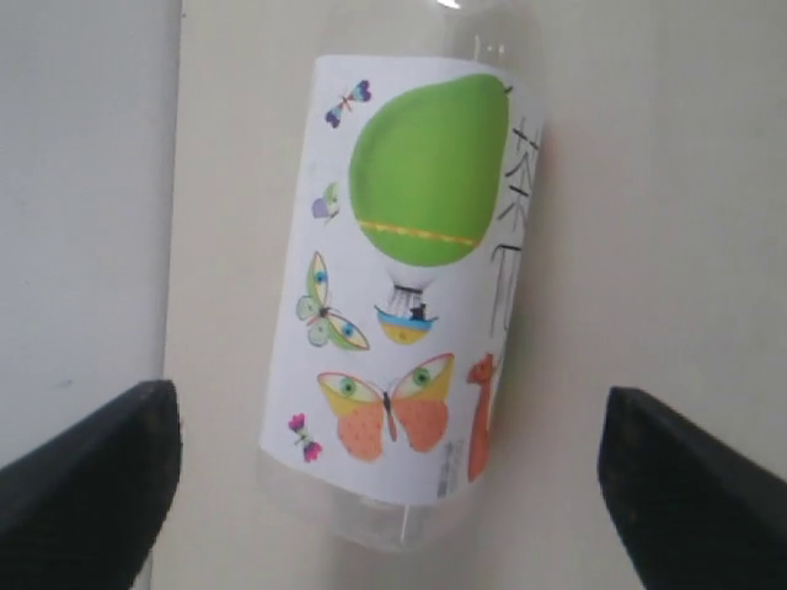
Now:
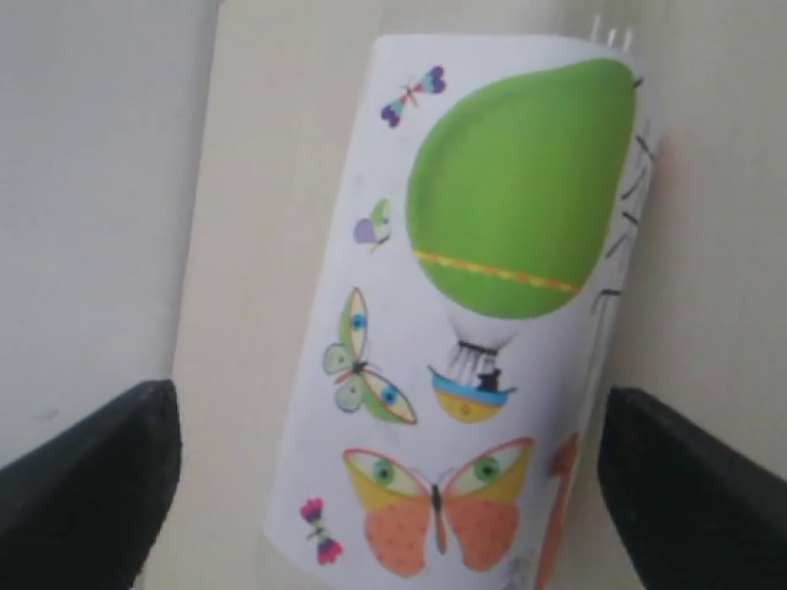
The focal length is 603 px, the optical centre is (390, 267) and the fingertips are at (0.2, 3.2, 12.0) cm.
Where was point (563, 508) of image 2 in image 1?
[487, 413]
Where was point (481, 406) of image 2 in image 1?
[414, 331]
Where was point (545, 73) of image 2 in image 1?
[440, 85]
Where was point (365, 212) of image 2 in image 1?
[319, 193]
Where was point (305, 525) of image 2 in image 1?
[293, 434]
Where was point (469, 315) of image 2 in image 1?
[400, 266]
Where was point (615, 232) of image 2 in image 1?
[504, 201]
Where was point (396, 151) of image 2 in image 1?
[339, 146]
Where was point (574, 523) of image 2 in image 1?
[501, 429]
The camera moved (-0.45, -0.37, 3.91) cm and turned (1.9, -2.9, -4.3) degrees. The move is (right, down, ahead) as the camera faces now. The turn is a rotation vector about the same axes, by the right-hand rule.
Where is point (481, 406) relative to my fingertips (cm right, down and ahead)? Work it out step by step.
In image 1: (414, 331)
Lens distortion: small
Without the rotation = (414, 331) rotated by (-1.9, 2.9, 4.3) degrees = (439, 354)
Disparity in y = 354 - 406 = -52 px
Pixels from centre = 354 - 267 = 87 px
Depth = (focal length * move down - pixels from centre * move ahead) / disparity = (603 * (-0.37) - 87 * 3.91) / (-52) = (-223.11 - 340.17) / (-52) = -563.28 / (-52) = 10.8 cm
Right of the camera = (x - centre x) * depth / focal length = (481 - 390) * 10.8 / 603 = 1.6 cm
Down from the camera = (y - centre y) * depth / focal length = (406 - 267) * 10.8 / 603 = 2.5 cm
From the fingertips = (right, down, depth) - fingertips = (1.6, 2.5, 10.8) - (0.2, 3.2, 12.0) = (1.4, -0.7, -1.2) cm
Would closing now pinch that exact spot? maybe
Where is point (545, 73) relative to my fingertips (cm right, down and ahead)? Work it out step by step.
In image 1: (440, 85)
Lens distortion: small
Without the rotation = (440, 85) rotated by (-1.9, 2.9, 4.3) degrees = (483, 111)
Disparity in x = 483 - 545 = -62 px
Pixels from centre = 483 - 390 = 93 px
Depth = (focal length * move right - pixels from centre * move ahead) / disparity = (603 * (-0.45) - 93 * 3.91) / (-62) = (-271.35 - 363.63) / (-62) = -634.98 / (-62) = 10.2 cm
Right of the camera = (x - centre x) * depth / focal length = (545 - 390) * 10.2 / 603 = 2.6 cm
Down from the camera = (y - centre y) * depth / focal length = (73 - 267) * 10.2 / 603 = -3.3 cm
From the fingertips = (right, down, depth) - fingertips = (2.6, -3.3, 10.2) - (0.2, 3.2, 12.0) = (2.4, -6.5, -1.8) cm
Would closing now pinch that exact spot? no
